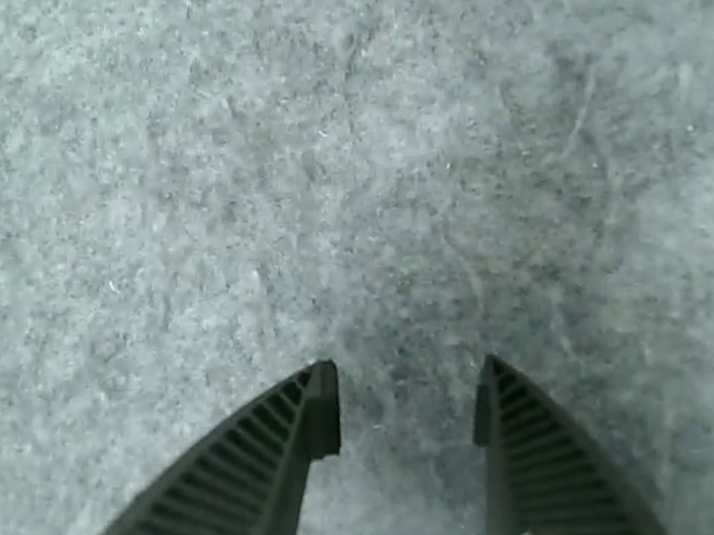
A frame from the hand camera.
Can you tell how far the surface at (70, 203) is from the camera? 18.9cm
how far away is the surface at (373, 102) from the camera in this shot 17.2cm
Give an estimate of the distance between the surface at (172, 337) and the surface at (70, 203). 5.6cm
